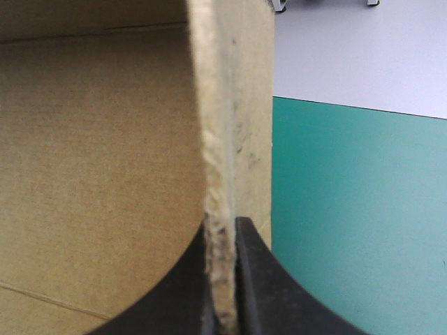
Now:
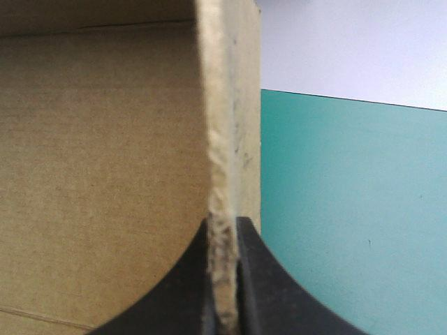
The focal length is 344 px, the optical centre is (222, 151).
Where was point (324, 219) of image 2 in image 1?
[394, 236]
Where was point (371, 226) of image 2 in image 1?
[446, 246]
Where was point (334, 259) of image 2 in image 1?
[405, 278]
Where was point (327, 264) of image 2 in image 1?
[397, 282]
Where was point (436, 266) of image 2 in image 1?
out of view
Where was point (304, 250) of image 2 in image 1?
[373, 265]
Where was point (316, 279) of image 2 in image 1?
[385, 296]
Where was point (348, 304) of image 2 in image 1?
[419, 324]
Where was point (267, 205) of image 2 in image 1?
[334, 218]
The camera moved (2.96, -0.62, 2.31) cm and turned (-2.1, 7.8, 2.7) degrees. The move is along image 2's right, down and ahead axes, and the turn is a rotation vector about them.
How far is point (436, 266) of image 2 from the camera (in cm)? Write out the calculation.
Match in image 1: out of view, so can't triangulate
Depth ≈ 39.6 cm
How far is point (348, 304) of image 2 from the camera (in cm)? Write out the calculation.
Match in image 1: (419, 324)
Lens distortion: small
Corrected for the turn = (419, 324) rotated by (2.1, -7.8, -2.7) degrees = (365, 290)
Disparity in x = 365 - 348 = 17 px
Pixels from centre = 365 - 222 = 143 px
Depth = (focal length * move right - pixels from centre * move ahead) / disparity = (344 * 2.96 - 143 * 2.31) / 17 = (1018.24 - 330.33) / 17 = 687.91 / 17 = 40.5 cm
